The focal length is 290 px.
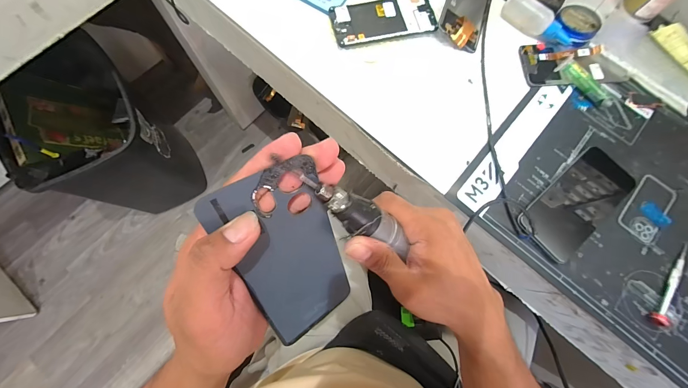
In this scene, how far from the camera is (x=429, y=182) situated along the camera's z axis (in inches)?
15.69

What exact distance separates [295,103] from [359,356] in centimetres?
40.7

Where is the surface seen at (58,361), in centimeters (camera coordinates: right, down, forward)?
(-95.2, 55.7, 98.0)

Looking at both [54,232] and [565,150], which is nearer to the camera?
[565,150]

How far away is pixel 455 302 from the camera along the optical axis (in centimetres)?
23.2

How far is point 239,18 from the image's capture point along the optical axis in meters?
0.427

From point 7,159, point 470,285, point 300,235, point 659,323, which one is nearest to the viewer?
point 300,235

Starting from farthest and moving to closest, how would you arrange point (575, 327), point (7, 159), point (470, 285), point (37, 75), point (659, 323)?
point (37, 75)
point (7, 159)
point (575, 327)
point (659, 323)
point (470, 285)

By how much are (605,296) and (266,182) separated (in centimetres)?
43.1

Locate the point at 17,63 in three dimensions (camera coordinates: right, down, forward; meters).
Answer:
(-0.580, -0.231, 0.523)

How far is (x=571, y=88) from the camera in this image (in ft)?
1.405

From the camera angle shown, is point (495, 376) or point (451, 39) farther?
point (451, 39)

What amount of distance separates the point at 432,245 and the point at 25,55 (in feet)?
2.462

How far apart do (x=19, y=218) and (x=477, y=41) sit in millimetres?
1608

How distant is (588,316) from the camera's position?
36.3 cm

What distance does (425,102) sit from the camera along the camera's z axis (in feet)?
1.392

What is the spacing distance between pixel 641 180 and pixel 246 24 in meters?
0.585

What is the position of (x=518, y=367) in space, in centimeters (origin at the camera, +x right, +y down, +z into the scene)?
(15.2, 15.2, 25.8)

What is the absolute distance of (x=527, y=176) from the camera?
15.65 inches

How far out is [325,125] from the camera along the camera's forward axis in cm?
50.0

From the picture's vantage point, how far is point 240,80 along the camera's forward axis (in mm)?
1000

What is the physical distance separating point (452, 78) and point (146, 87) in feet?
4.153

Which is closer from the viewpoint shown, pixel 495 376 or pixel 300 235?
pixel 300 235
